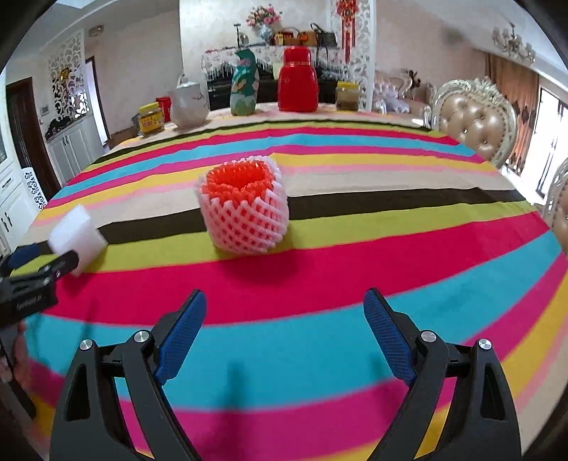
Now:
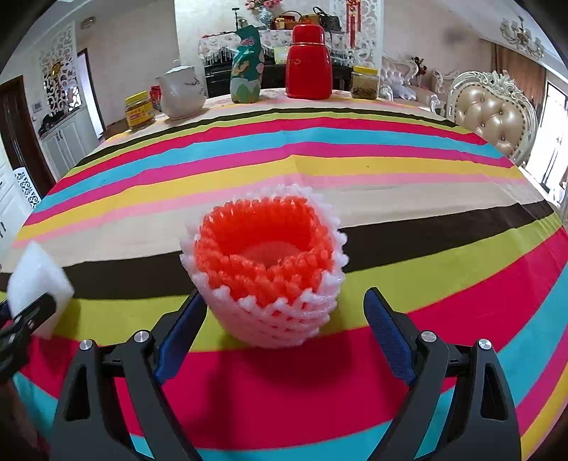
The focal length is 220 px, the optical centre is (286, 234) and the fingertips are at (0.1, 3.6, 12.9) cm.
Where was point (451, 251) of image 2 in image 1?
[391, 211]
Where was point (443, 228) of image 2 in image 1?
[389, 199]
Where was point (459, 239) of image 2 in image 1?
[403, 205]
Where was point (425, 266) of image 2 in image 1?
[365, 218]
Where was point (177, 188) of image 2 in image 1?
[187, 176]
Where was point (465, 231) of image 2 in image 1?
[411, 201]
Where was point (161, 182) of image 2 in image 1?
[174, 172]
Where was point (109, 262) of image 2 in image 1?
[133, 221]
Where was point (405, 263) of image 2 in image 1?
[349, 216]
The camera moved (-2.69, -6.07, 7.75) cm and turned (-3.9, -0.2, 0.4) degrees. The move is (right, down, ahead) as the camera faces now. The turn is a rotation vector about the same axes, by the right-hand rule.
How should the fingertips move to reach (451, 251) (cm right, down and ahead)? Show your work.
Same point in image 1: (391, 211)
Lens distortion: too large to triangulate
Depth ≈ 16.4 cm
Right of the camera ≈ 15.6 cm
Down from the camera ≈ 1.6 cm
Offset = (right, down, depth) − fingertips = (15.6, 1.6, 16.4) − (0.1, 3.6, 12.9) = (15.5, -2.0, 3.5) cm
If I closed now, would that point be between the fingertips? no
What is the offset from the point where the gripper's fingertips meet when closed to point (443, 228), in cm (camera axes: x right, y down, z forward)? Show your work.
Same point in image 1: (389, 199)
Lens distortion: too large to triangulate
Depth ≈ 18.4 cm
Right of the camera ≈ 16.3 cm
Down from the camera ≈ -0.6 cm
Offset = (right, down, depth) − fingertips = (16.3, -0.6, 18.4) − (0.1, 3.6, 12.9) = (16.2, -4.2, 5.5) cm
If I closed now, would that point be between the fingertips? no
